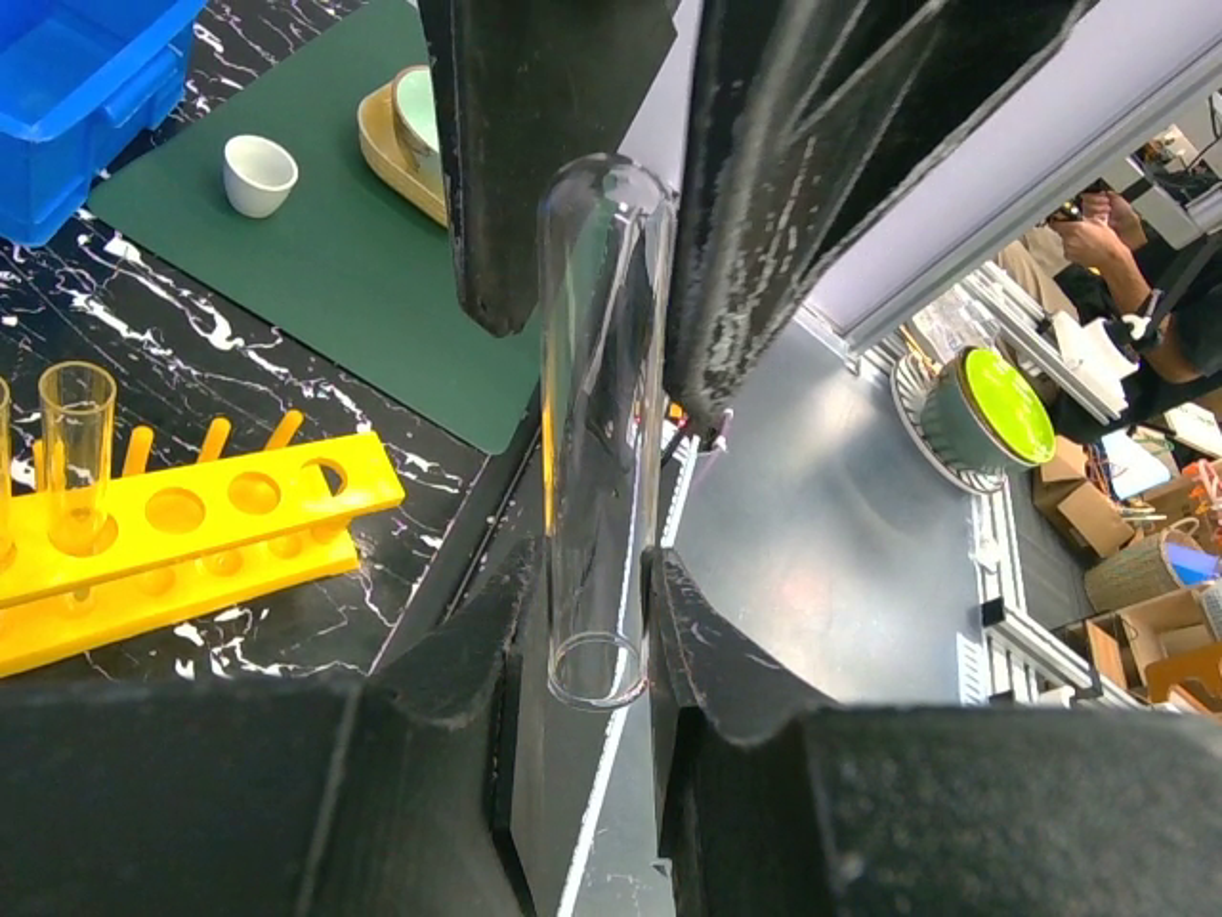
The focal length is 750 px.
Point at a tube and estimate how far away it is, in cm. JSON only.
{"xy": [604, 214], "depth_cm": 11.0}
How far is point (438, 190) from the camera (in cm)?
57.4
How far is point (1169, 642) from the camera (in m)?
2.508
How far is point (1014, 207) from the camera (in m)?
0.768
